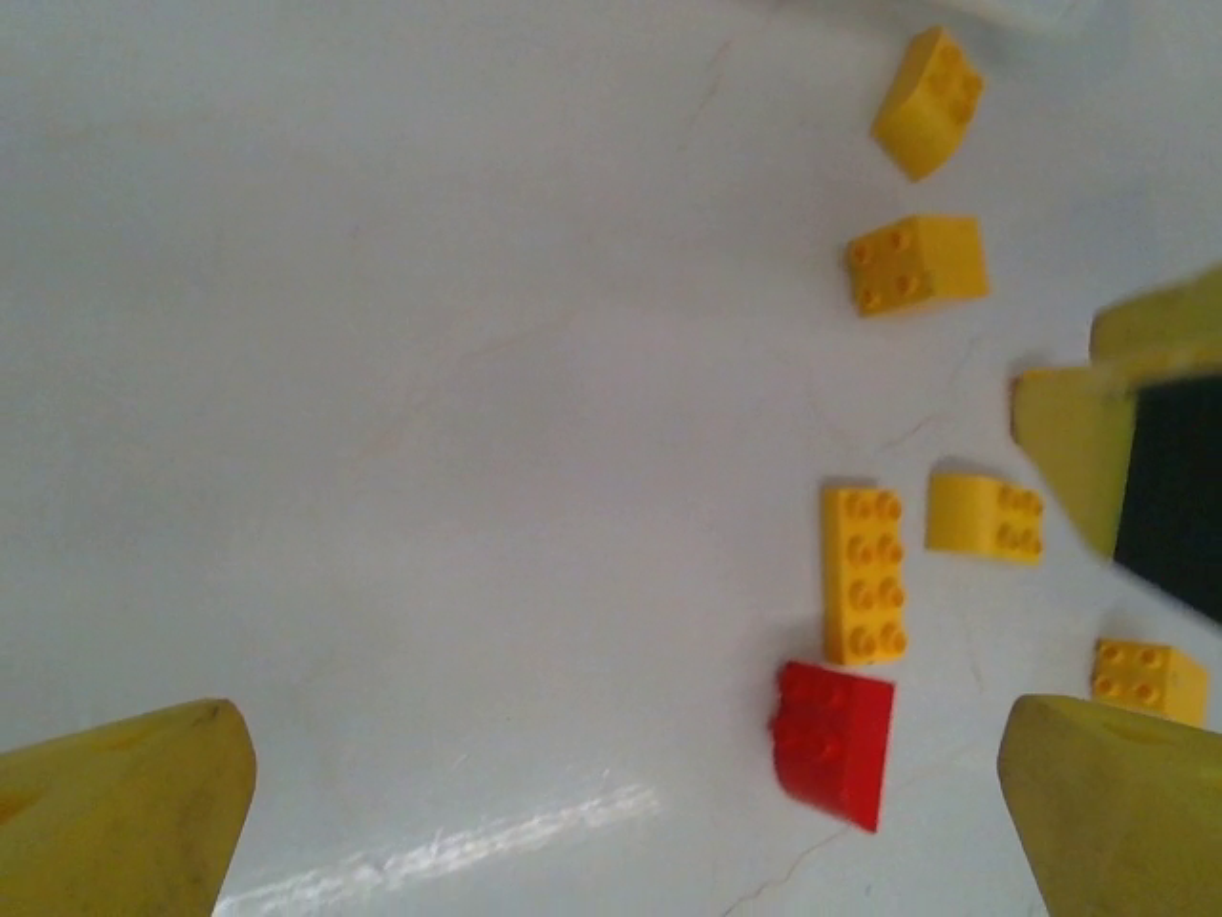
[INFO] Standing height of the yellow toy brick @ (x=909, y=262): 3.2 cm.
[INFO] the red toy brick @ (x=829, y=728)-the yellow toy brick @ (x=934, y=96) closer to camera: The red toy brick.
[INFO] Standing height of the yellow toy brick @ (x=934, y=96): 2.1 cm.
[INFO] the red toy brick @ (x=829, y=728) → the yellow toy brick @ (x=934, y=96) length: 25.1 cm.
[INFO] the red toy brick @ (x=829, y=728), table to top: 3.2 cm.
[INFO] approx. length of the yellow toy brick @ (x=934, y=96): 5.3 cm.
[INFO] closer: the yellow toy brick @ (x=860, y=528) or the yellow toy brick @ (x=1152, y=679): The yellow toy brick @ (x=860, y=528).
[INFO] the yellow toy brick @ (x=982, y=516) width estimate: 3.2 cm.
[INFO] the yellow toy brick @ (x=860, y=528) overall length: 6.1 cm.
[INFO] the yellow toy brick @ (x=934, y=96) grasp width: 3.6 cm.
